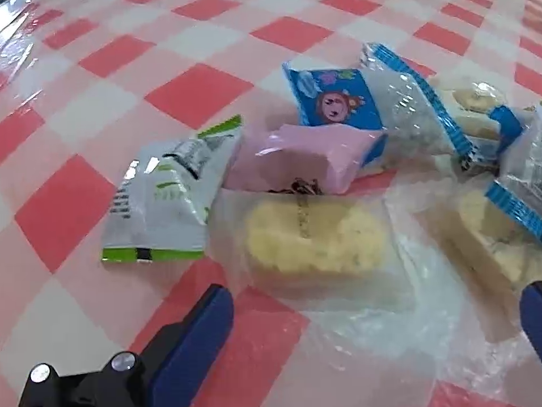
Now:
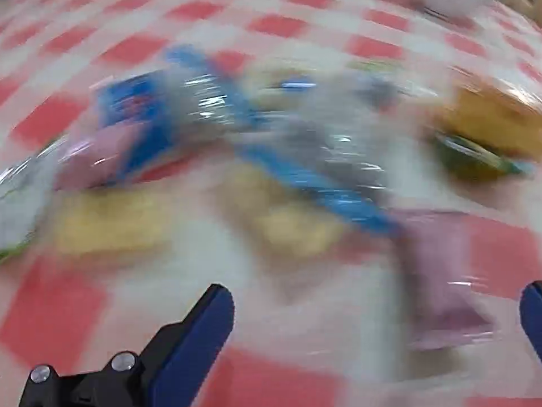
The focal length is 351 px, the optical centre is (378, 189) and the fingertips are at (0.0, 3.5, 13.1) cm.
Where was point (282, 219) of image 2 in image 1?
[512, 260]
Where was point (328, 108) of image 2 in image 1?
out of view
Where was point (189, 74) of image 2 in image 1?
[394, 80]
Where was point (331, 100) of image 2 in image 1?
out of view
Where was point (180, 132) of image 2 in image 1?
[394, 145]
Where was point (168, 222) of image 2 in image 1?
[389, 247]
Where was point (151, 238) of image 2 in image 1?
[378, 264]
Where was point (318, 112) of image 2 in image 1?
out of view
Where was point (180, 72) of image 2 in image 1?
[382, 76]
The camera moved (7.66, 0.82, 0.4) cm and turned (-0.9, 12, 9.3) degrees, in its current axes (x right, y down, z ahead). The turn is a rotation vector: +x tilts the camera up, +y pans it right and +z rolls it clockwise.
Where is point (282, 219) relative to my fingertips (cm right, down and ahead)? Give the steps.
Same point in image 1: (512, 260)
Lens distortion: too large to triangulate
Depth ≈ 15.5 cm
Right of the camera ≈ -4.4 cm
Down from the camera ≈ 1.4 cm
Offset = (right, down, depth) - fingertips = (-4.4, 1.4, 15.5) - (0.0, 3.5, 13.1) = (-4.4, -2.1, 2.4) cm
Between the fingers? no
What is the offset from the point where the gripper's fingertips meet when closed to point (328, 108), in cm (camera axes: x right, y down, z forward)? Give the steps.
Same point in image 1: out of view, so can't triangulate
Depth ≈ 17.0 cm
Right of the camera = (x - centre x) × depth / focal length = (328 - 378) × 17.0 / 351 = -2.4 cm
Down from the camera = (y - centre y) × depth / focal length = (108 - 189) × 17.0 / 351 = -3.9 cm
Offset = (right, down, depth) - fingertips = (-2.4, -3.9, 17.0) - (0.0, 3.5, 13.1) = (-2.4, -7.4, 3.9) cm
Between the fingers? no
